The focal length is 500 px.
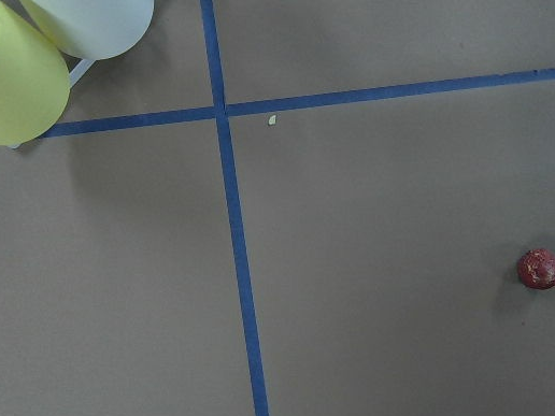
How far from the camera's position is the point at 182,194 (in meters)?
0.38

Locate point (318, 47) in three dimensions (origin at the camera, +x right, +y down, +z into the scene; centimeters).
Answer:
(3.4, -13.0, 40.4)

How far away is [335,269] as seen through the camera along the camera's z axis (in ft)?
1.27

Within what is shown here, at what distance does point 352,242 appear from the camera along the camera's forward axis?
39.1cm

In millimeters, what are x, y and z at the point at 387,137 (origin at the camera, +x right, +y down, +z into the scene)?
(89, -57, 401)

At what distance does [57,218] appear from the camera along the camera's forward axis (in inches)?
14.76

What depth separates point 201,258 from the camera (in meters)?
0.38

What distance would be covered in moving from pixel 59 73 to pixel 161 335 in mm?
195

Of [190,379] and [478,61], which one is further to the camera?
[478,61]

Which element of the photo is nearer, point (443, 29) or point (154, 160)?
point (154, 160)

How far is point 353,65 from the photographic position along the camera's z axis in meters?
0.41

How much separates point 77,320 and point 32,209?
90 mm

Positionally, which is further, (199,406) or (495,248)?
(495,248)

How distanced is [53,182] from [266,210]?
0.530ft

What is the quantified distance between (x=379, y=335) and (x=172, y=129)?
8.88 inches

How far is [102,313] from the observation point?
37.1cm

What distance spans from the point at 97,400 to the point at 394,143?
297mm

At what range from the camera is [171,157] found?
1.268 ft

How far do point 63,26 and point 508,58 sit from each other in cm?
34.3

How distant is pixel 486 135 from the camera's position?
408 millimetres

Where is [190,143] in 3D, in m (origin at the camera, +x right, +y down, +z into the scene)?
(-0.067, -0.050, 0.389)
